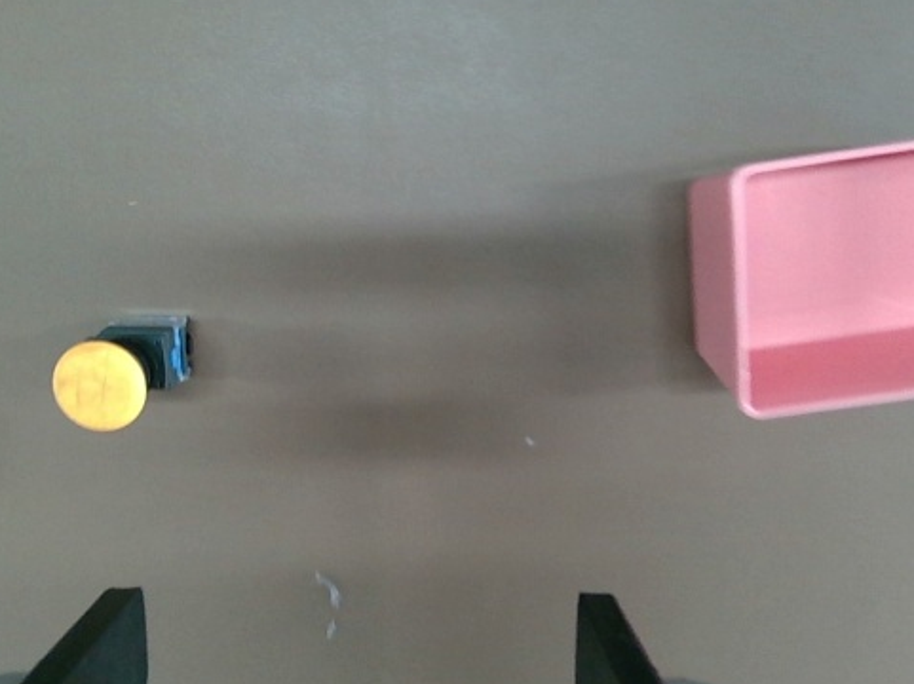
Input: Which way should the camera pan to push the pink box at (857, 270) out of the frame as quickly as possible: right or left?
Output: Left
Input: Which side edge of the image is the pink box at (857, 270) not close to, left or right?
Output: Left
